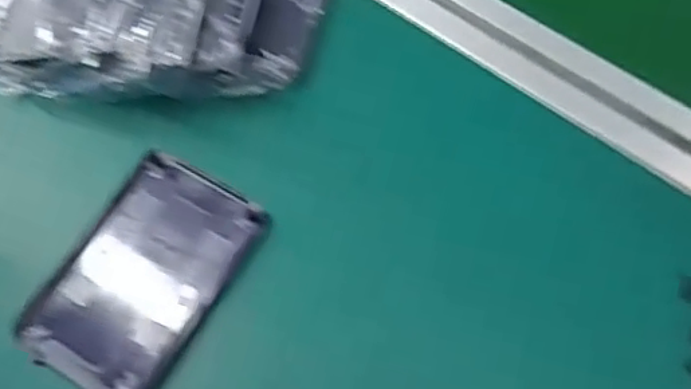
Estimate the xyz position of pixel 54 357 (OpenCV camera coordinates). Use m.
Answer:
(-0.129, 0.072, 0.325)

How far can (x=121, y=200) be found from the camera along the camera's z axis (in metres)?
0.355

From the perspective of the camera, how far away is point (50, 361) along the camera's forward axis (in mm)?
325

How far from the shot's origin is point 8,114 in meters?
0.383

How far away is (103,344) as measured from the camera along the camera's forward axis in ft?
1.077

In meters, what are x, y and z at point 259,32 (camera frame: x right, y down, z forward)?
(-0.044, -0.081, 0.372)

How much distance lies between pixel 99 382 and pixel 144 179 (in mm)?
97

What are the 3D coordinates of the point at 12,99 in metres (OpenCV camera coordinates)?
(-0.176, -0.050, 0.383)

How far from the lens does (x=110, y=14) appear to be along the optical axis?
14.04 inches

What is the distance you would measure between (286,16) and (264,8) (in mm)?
13

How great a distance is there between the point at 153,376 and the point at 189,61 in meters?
0.143

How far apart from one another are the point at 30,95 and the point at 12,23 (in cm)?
3.9

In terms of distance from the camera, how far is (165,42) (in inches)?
13.75

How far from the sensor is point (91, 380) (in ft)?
1.055

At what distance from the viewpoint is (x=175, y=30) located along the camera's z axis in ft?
1.163

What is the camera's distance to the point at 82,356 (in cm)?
32.6

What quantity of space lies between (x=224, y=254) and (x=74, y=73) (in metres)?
0.115
